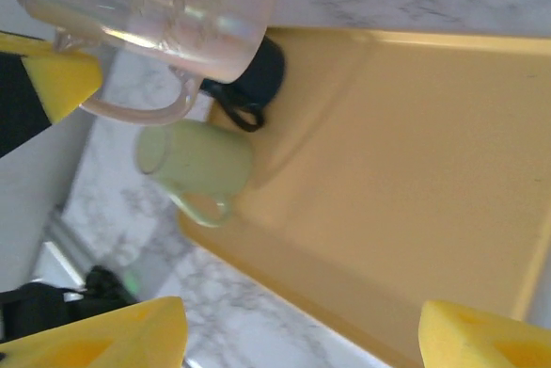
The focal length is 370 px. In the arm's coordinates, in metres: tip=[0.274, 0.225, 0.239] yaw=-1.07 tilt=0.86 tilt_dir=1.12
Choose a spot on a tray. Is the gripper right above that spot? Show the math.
Tray: at (423, 161)
Where the gripper would land: (472, 281)
Error right in the picture ≈ -0.029 m
Error up in the picture ≈ 0.095 m
Picture right, in the arm's axes = (cos(yaw), sin(yaw)) = (cos(-1.07), sin(-1.07)) = (0.480, -0.877)
Picture up, in the arm's axes = (-sin(yaw), cos(yaw)) = (0.877, 0.480)
Move = error right * picture right + error up * picture up = -0.029 * (0.480, -0.877) + 0.095 * (0.877, 0.480) = (0.069, 0.071) m
Goal = tip + move = (0.274, 0.225) + (0.069, 0.071) = (0.343, 0.296) m
Distance to move = sqrt(0.069^2 + 0.071^2) = 0.099 m
Lined up (within 0.02 m)? 0.099 >= 0.02, so no
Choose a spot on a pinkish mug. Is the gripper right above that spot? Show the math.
Pinkish mug: at (142, 1)
Where the gripper would land: (472, 281)
Error right in the picture ≈ -0.100 m
Error up in the picture ≈ 0.139 m
Picture right, in the arm's axes = (cos(yaw), sin(yaw)) = (cos(-1.07), sin(-1.07)) = (0.480, -0.877)
Picture up, in the arm's axes = (-sin(yaw), cos(yaw)) = (0.877, 0.480)
Move = error right * picture right + error up * picture up = -0.100 * (0.480, -0.877) + 0.139 * (0.877, 0.480) = (0.074, 0.154) m
Goal = tip + move = (0.274, 0.225) + (0.074, 0.154) = (0.348, 0.379) m
Distance to move = sqrt(0.074^2 + 0.154^2) = 0.171 m
Lined up (within 0.02 m)? 0.171 >= 0.02, so no
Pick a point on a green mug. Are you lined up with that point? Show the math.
Green mug: at (197, 166)
Where the gripper would land: (472, 281)
Error right in the picture ≈ -0.230 m
Error up in the picture ≈ 0.105 m
Picture right, in the arm's axes = (cos(yaw), sin(yaw)) = (cos(-1.07), sin(-1.07)) = (0.480, -0.877)
Picture up, in the arm's axes = (-sin(yaw), cos(yaw)) = (0.877, 0.480)
Move = error right * picture right + error up * picture up = -0.230 * (0.480, -0.877) + 0.105 * (0.877, 0.480) = (-0.018, 0.252) m
Goal = tip + move = (0.274, 0.225) + (-0.018, 0.252) = (0.256, 0.477) m
Distance to move = sqrt((-0.018)^2 + 0.252^2) = 0.253 m
Lined up (within 0.02 m)? 0.253 >= 0.02, so no
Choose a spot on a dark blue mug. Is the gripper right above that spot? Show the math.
Dark blue mug: at (259, 72)
Where the gripper would land: (472, 281)
Error right in the picture ≈ -0.178 m
Error up in the picture ≈ 0.204 m
Picture right, in the arm's axes = (cos(yaw), sin(yaw)) = (cos(-1.07), sin(-1.07)) = (0.480, -0.877)
Picture up, in the arm's axes = (-sin(yaw), cos(yaw)) = (0.877, 0.480)
Move = error right * picture right + error up * picture up = -0.178 * (0.480, -0.877) + 0.204 * (0.877, 0.480) = (0.093, 0.254) m
Goal = tip + move = (0.274, 0.225) + (0.093, 0.254) = (0.367, 0.479) m
Distance to move = sqrt(0.093^2 + 0.254^2) = 0.270 m
Lined up (within 0.02 m)? 0.270 >= 0.02, so no
